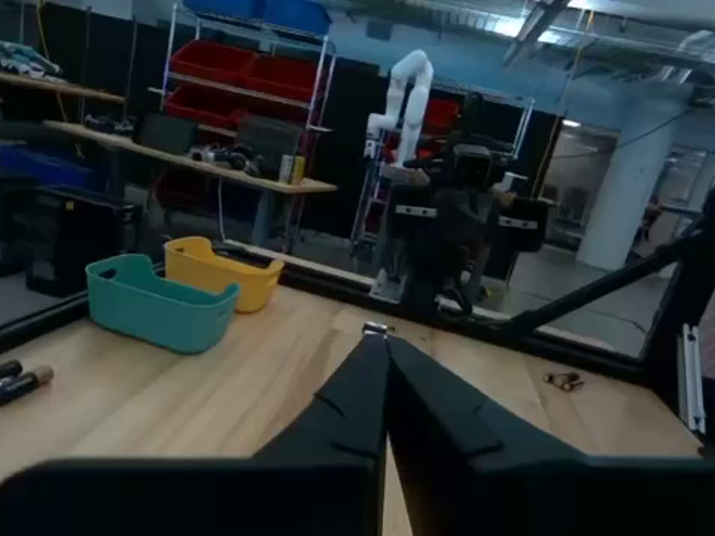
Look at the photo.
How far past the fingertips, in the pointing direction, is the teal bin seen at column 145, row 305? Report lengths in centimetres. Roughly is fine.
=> 35
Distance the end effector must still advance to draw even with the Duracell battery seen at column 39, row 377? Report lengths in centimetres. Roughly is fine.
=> 25
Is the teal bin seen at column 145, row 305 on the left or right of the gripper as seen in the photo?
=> left
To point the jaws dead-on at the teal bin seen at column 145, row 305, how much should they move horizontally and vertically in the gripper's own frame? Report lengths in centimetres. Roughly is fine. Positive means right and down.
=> -21, 14
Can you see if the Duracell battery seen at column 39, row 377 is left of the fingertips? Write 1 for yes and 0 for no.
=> 1
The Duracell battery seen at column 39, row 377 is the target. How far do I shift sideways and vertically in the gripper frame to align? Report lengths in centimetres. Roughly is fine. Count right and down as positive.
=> -26, 16
